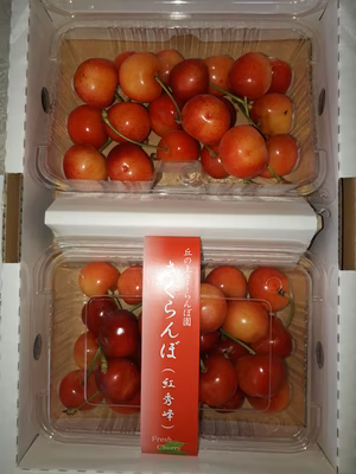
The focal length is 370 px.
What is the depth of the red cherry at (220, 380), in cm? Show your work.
Edge pixels: (216, 354), (216, 407)
True span: about 3.0 cm
Span in the image = 407 - 354 = 53 px
Depth = focal length * true span / span in the image = 370 * 3.0 / 53 = 20.9 cm
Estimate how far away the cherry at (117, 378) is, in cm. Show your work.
Edge pixels: (117, 359), (117, 403)
True span: about 2.5 cm
Span in the image = 403 - 359 = 44 px
Depth = focal length * true span / span in the image = 370 * 2.5 / 44 = 21.0 cm
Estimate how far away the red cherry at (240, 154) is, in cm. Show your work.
Edge pixels: (242, 124), (243, 178)
True span: about 3.0 cm
Span in the image = sqrt((243 - 242)^2 + (178 - 124)^2) = 54 px
Depth = focal length * true span / span in the image = 370 * 3.0 / 54 = 20.6 cm
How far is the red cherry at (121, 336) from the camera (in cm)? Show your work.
Edge pixels: (119, 309), (119, 357)
True span: about 2.7 cm
Span in the image = 357 - 309 = 48 px
Depth = focal length * true span / span in the image = 370 * 2.7 / 48 = 20.8 cm
